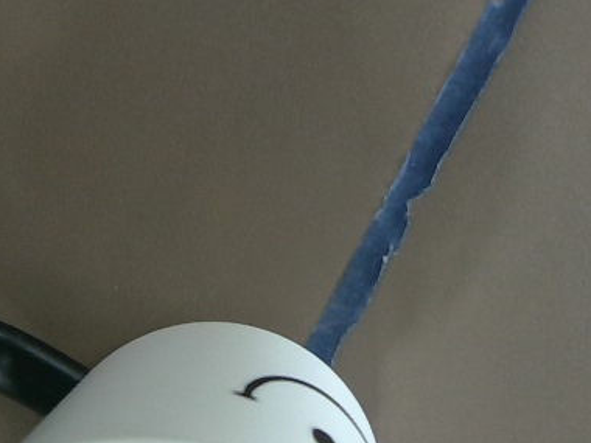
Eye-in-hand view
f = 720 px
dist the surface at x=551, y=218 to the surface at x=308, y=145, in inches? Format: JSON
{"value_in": 2.7}
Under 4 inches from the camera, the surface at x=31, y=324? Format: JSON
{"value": false}
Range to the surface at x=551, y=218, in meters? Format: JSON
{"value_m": 0.190}
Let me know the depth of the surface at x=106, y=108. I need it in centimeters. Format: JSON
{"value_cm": 18.8}
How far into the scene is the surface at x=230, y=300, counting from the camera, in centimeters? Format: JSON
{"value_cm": 19.5}
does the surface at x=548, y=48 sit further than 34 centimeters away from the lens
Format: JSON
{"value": false}
